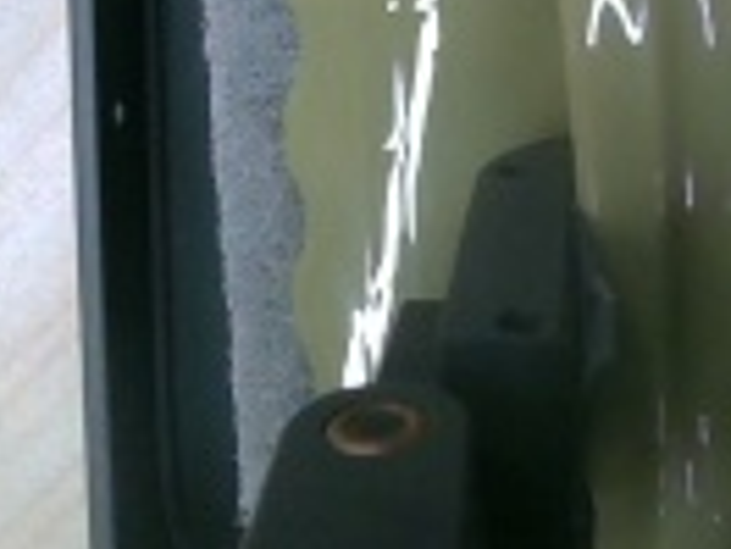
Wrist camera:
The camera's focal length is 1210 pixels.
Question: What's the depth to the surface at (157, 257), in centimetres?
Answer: 19.7 centimetres

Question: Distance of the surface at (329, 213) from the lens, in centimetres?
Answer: 10.9 centimetres

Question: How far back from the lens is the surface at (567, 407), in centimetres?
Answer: 7.5 centimetres

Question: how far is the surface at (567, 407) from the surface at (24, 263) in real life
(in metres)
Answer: 0.144 metres

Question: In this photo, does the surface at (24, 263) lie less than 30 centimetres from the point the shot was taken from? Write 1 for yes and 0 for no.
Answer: 1

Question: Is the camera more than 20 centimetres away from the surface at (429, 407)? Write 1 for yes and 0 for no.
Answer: 0

